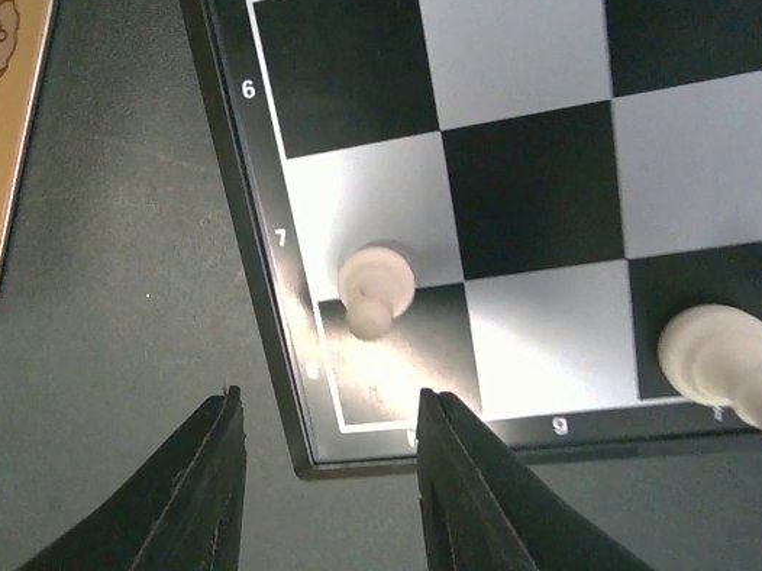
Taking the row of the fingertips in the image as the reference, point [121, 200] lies above it.
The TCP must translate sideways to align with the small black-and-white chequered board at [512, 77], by 34 millimetres right.
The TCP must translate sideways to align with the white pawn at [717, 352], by 71 millimetres right.
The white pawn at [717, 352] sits 102 millimetres from the camera.
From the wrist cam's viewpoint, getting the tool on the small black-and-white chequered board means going up.
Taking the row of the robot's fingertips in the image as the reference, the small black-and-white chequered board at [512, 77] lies above it.
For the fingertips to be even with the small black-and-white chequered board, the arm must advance 37 millimetres.
